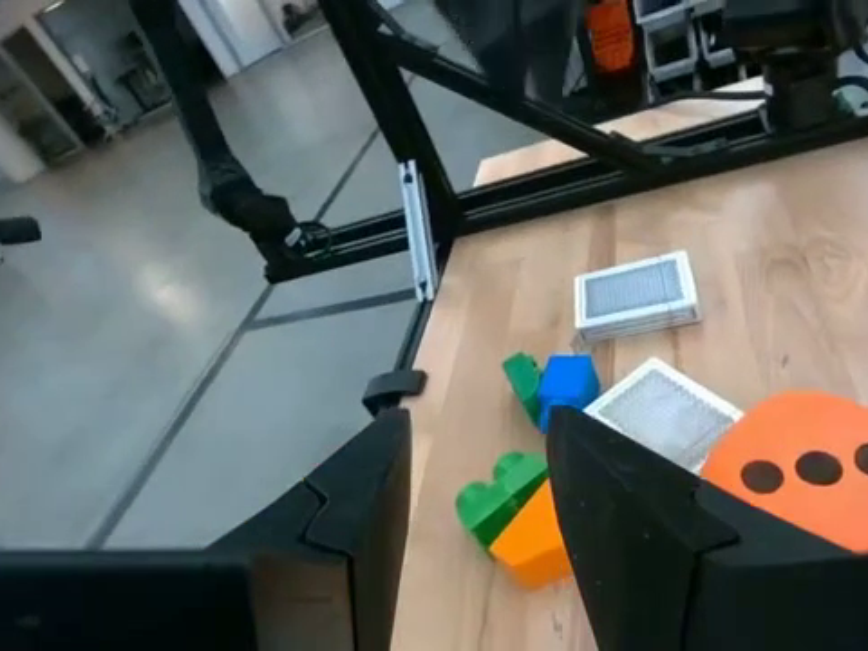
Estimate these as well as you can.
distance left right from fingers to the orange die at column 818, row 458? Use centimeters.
right by 15.9 cm
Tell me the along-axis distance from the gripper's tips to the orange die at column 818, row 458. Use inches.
4.5 in
